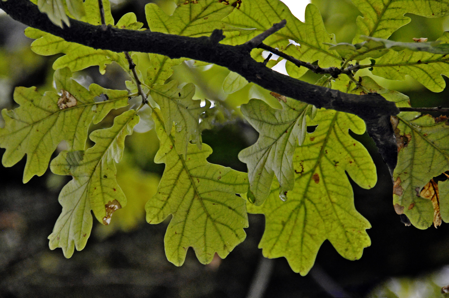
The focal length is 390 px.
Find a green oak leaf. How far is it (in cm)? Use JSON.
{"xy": [320, 194], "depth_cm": 21.2}
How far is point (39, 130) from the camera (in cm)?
18.9
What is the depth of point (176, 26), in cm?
18.0
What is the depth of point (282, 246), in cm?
21.7
